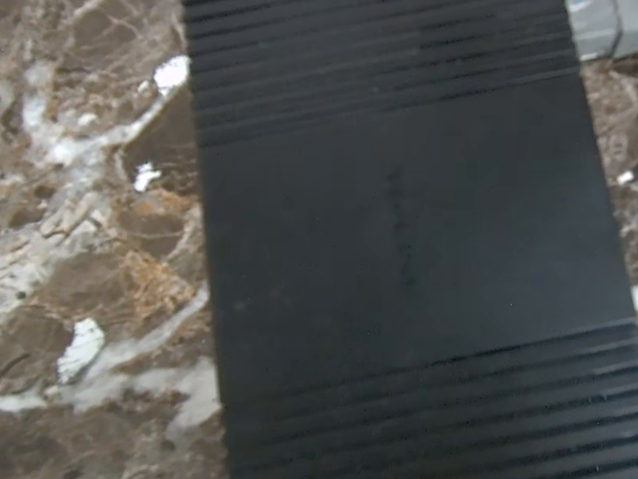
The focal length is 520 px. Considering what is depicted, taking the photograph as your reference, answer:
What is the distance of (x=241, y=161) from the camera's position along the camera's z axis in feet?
0.30

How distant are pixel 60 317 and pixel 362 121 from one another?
3.09 inches

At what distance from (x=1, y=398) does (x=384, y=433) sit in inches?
3.48

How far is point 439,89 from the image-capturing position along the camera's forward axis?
0.282ft

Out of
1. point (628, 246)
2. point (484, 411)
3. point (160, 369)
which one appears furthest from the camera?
point (160, 369)

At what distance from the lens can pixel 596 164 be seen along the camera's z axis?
3.00 inches

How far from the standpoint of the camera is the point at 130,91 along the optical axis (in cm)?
13.5

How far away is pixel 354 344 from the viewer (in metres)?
0.08

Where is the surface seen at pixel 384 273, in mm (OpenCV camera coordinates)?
(11, 5, 83)

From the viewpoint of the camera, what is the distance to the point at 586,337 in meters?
0.07

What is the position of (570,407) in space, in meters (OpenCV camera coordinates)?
(0.037, 0.024, 0.070)

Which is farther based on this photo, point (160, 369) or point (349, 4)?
point (160, 369)

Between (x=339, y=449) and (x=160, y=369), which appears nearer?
(x=339, y=449)

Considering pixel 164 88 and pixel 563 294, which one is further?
pixel 164 88

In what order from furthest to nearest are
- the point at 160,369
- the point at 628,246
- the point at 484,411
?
the point at 160,369 → the point at 628,246 → the point at 484,411

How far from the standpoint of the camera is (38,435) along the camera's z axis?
0.411 ft

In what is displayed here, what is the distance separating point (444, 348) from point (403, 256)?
0.049 ft

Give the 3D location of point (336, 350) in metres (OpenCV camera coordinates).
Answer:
(0.003, 0.016, 0.082)

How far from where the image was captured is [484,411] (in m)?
0.07

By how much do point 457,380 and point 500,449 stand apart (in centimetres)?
1.1

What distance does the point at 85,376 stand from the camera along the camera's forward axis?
12.5 centimetres
